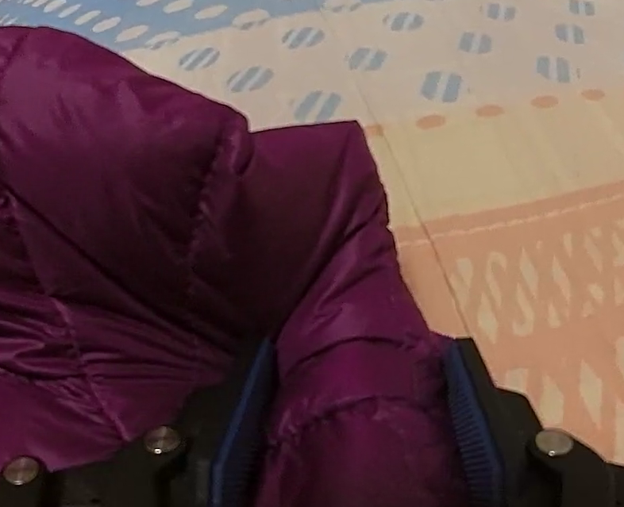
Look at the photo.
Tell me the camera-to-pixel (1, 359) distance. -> 11 cm
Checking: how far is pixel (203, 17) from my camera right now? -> 37 cm
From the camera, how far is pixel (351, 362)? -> 11 cm
